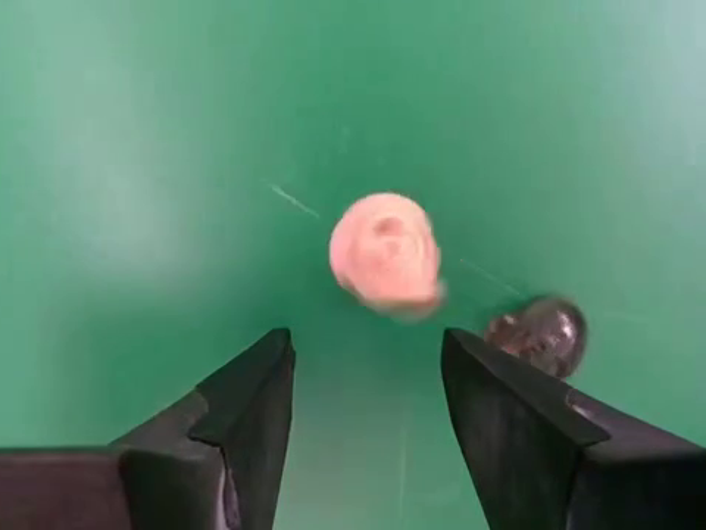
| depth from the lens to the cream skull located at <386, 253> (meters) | 0.118 |
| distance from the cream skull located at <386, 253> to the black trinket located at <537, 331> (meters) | 0.042 |
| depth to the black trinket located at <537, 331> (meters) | 0.120 |
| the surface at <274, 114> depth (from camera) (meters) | 0.112 |
